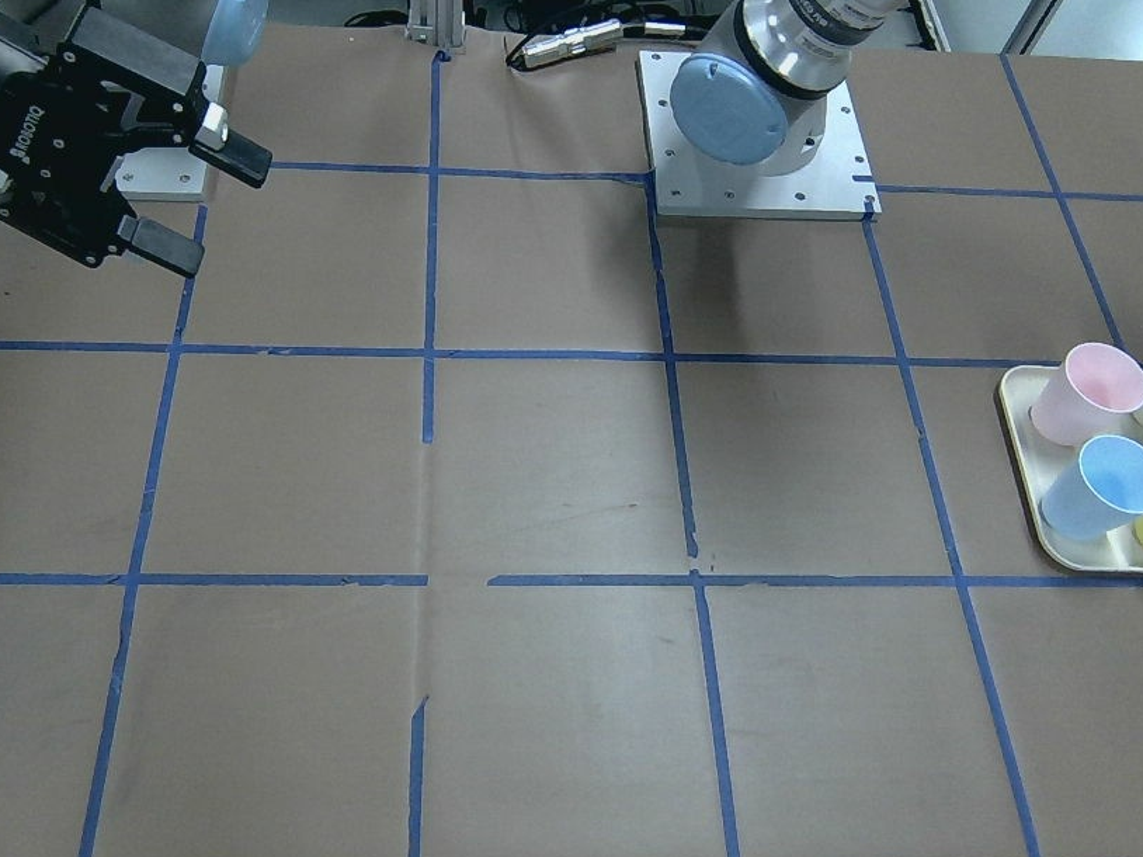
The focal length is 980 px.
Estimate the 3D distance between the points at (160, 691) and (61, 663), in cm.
8.7
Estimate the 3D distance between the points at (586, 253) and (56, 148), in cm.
65.6
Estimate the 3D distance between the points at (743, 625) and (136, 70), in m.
0.641
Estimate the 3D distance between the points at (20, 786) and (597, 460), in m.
0.546
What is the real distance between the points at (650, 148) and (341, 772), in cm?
74.0
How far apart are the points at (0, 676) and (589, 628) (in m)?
0.485
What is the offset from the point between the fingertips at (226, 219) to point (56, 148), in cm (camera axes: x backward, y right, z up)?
6.0, -6.3, 2.1
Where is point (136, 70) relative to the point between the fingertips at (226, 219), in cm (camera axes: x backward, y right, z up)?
8.7, -1.5, 4.7
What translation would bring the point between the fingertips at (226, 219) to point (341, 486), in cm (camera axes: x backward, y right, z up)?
-37.4, -0.1, -16.2
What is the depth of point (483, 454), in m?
0.915
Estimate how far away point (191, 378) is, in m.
0.944
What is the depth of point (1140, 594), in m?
0.876
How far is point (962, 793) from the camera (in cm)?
78.1
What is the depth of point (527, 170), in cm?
109.7
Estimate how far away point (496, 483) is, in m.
0.900
